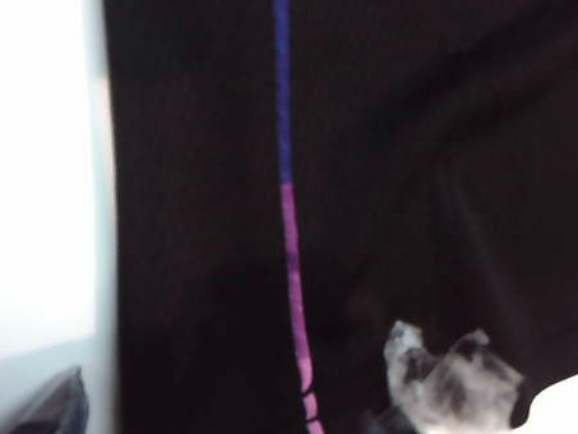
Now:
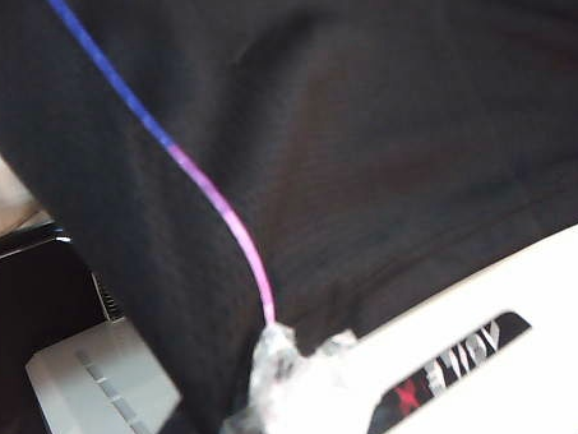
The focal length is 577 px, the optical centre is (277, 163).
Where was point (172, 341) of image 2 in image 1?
moved
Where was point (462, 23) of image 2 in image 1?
out of view
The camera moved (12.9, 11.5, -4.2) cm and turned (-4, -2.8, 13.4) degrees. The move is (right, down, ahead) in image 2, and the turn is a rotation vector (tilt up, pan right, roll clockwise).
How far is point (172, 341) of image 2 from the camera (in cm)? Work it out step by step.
Match in image 1: it moved, so can't triangulate
Depth ≈ 12.6 cm
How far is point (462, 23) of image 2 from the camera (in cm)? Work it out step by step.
Match in image 1: out of view, so can't triangulate
Depth ≈ 27.2 cm
